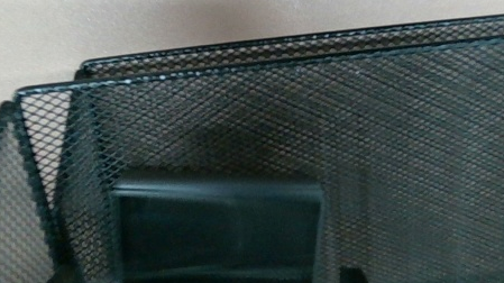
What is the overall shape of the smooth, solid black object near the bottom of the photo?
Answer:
Roughly rectangular
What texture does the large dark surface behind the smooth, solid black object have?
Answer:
Fine diamond-patterned mesh
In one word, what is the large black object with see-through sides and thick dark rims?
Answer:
Basket
